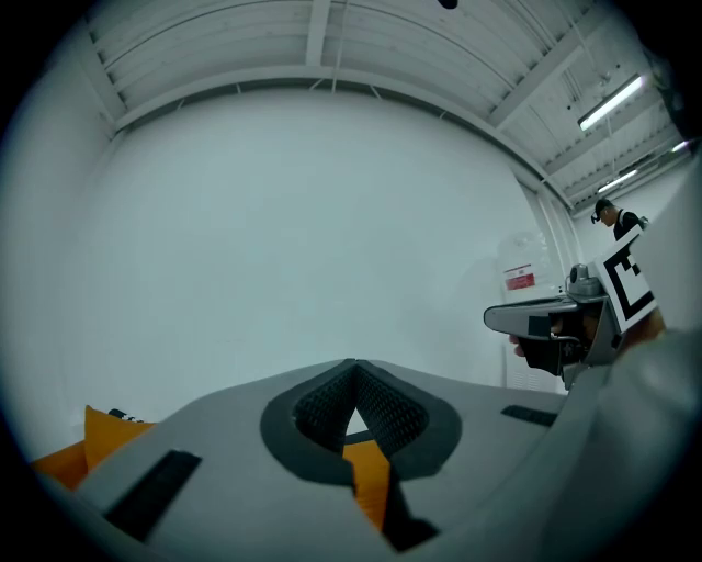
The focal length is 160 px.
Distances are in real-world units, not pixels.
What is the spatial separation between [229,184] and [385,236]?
2.160 ft

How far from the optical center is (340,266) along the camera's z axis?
0.549 metres

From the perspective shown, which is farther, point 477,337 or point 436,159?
point 436,159

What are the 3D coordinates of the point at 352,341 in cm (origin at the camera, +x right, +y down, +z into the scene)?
(-1.0, 19.6, 50.7)

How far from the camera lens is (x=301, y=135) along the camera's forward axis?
2.086ft

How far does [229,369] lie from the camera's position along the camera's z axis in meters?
0.397

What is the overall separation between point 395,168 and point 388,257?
482mm

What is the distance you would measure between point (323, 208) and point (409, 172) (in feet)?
1.636

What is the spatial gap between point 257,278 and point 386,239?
0.471m

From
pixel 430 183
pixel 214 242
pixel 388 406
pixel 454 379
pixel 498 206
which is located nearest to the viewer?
pixel 388 406

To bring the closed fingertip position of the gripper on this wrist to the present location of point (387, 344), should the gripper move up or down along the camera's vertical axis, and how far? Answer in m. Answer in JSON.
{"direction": "down", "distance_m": 0.162}

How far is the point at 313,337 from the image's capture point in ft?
1.579

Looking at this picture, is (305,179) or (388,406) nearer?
(388,406)

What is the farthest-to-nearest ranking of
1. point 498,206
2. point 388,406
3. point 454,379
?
point 498,206
point 454,379
point 388,406

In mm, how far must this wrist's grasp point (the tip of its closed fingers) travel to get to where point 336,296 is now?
420

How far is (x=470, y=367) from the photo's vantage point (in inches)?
23.41

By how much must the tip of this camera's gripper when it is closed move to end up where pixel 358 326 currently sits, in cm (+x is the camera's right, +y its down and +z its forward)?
(-0.1, 9.6, 41.2)

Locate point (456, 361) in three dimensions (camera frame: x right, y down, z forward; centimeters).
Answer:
(41.7, 33.7, 58.4)

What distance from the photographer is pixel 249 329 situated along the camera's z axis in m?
0.440

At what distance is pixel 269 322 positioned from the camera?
45.9 centimetres

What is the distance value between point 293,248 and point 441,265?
580 mm

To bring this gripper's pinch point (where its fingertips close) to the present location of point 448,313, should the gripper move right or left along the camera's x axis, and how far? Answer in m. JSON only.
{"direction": "right", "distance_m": 0.364}

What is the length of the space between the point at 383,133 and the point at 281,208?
29.80 inches

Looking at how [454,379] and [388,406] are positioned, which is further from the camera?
[454,379]

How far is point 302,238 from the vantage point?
53.7cm

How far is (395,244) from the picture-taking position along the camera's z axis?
615 millimetres

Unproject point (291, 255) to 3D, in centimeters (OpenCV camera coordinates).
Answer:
(-21.1, -8.2, 51.7)
